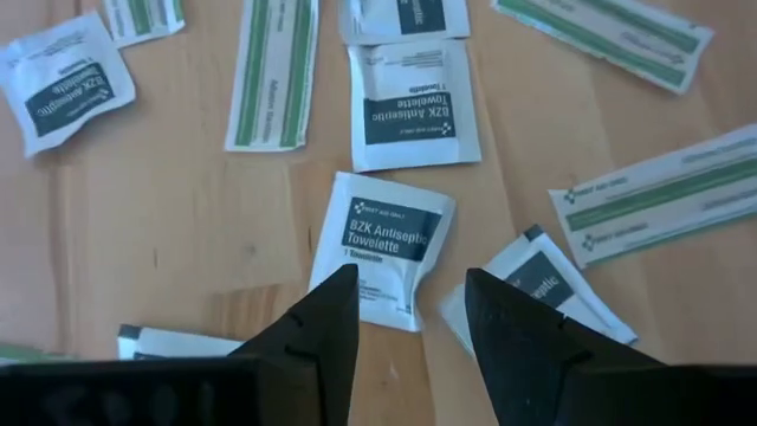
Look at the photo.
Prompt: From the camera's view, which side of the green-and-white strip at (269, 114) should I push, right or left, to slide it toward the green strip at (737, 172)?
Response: left

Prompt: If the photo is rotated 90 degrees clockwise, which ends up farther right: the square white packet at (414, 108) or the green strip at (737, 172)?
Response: the square white packet

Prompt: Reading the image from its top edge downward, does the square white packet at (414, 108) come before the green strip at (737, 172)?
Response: yes

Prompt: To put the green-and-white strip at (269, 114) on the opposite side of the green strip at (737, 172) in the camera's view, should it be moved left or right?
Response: right

